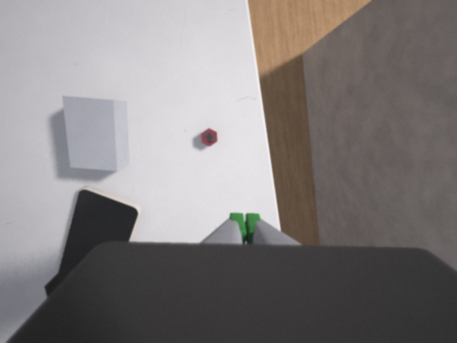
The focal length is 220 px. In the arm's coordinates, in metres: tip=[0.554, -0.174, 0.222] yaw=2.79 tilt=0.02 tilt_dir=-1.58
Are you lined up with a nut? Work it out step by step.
Nut: at (205, 141)
Where the gripper would land: (236, 162)
Error right in the picture ~ -0.033 m
Error up in the picture ~ 0.023 m
Picture right, in the arm's axes = (cos(yaw), sin(yaw)) = (cos(2.79), sin(2.79)) = (-0.939, 0.344)
Picture up, in the arm's axes = (-sin(yaw), cos(yaw)) = (-0.344, -0.939)
Move = error right * picture right + error up * picture up = -0.033 * (-0.939, 0.344) + 0.023 * (-0.344, -0.939) = (0.023, -0.033) m
New position = tip + move = (0.554, -0.174) + (0.023, -0.033) = (0.577, -0.207) m
Length of the move = sqrt(0.023**2 + (-0.033)**2) = 0.040 m
Lined up (within 0.02 m)? 0.040 >= 0.02, so no
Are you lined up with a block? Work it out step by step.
Block: at (96, 133)
Where the gripper would land: (236, 162)
Error right in the picture ~ -0.133 m
Error up in the picture ~ 0.030 m
Picture right, in the arm's axes = (cos(yaw), sin(yaw)) = (cos(2.79), sin(2.79)) = (-0.939, 0.344)
Picture up, in the arm's axes = (-sin(yaw), cos(yaw)) = (-0.344, -0.939)
Move = error right * picture right + error up * picture up = -0.133 * (-0.939, 0.344) + 0.030 * (-0.344, -0.939) = (0.115, -0.074) m
New position = tip + move = (0.554, -0.174) + (0.115, -0.074) = (0.669, -0.248) m
Length of the move = sqrt(0.115**2 + (-0.074)**2) = 0.137 m
Lined up (within 0.02 m)? 0.137 >= 0.02, so no
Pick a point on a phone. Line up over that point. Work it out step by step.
Phone: at (97, 224)
Where the gripper would land: (236, 162)
Error right in the picture ~ -0.158 m
Error up in the picture ~ -0.077 m
Picture right, in the arm's axes = (cos(yaw), sin(yaw)) = (cos(2.79), sin(2.79)) = (-0.939, 0.344)
Picture up, in the arm's axes = (-sin(yaw), cos(yaw)) = (-0.344, -0.939)
Move = error right * picture right + error up * picture up = -0.158 * (-0.939, 0.344) + (-0.077) * (-0.344, -0.939) = (0.175, 0.018) m
New position = tip + move = (0.554, -0.174) + (0.175, 0.018) = (0.729, -0.156) m
Length of the move = sqrt(0.175**2 + 0.018**2) = 0.176 m
Lined up to begin with (within 0.02 m)? 0.176 >= 0.02, so no
